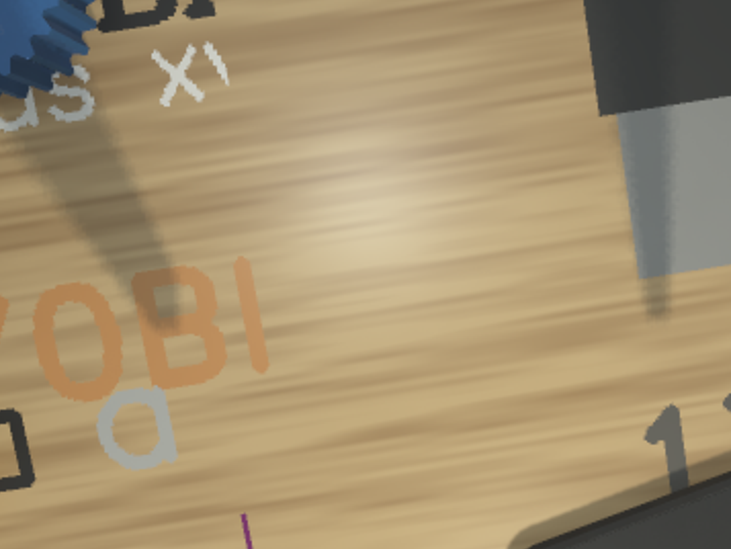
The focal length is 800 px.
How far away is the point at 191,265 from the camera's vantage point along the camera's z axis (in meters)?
0.22

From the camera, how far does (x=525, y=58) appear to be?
0.21 metres

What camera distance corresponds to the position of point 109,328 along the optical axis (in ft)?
0.74

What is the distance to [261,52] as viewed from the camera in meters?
0.22

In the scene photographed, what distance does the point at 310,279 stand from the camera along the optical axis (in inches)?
8.66

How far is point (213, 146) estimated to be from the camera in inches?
8.71

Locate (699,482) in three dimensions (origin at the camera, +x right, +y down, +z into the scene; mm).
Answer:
(93, 58, 210)

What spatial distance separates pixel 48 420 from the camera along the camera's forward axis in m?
0.23

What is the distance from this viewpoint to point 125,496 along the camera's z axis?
22.8cm

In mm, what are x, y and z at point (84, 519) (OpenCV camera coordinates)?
(-76, 68, 229)

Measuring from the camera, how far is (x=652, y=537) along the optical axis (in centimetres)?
20.4
